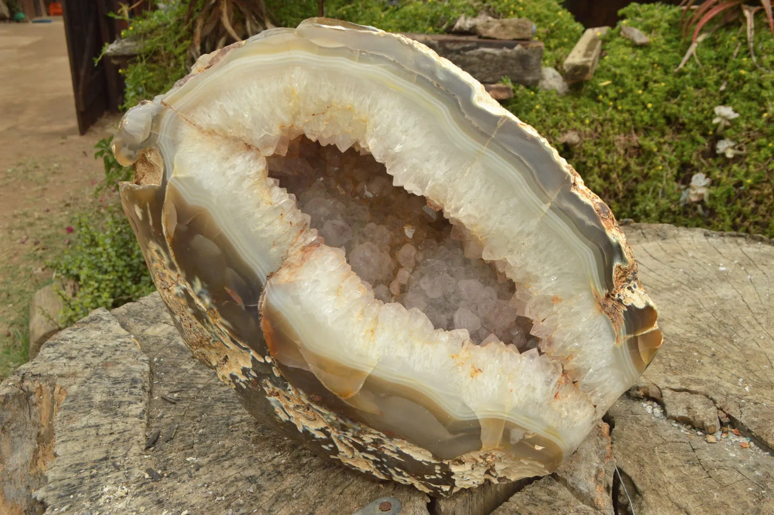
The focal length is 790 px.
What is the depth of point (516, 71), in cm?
147.4
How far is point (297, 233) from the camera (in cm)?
74.7
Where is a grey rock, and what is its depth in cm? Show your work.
Position in the image: (488, 57)
Edges: (406, 36), (540, 68)
Size in pixels = √((540 - 406)² + (68 - 36)²) = 138 px
Actual size ≈ 25.4 cm
Depth = focal length · actual size / size in pixels = 790 · 25.4 / 138 = 145.4 cm
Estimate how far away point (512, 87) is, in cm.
146.1
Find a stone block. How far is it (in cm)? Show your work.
Position in the image: (43, 317)
Edges: (31, 358), (51, 284)
Size in pixels = √((51 - 31)² + (358 - 284)²) = 77 px
Actual size ≈ 14.4 cm
Depth = focal length · actual size / size in pixels = 790 · 14.4 / 77 = 147.7 cm
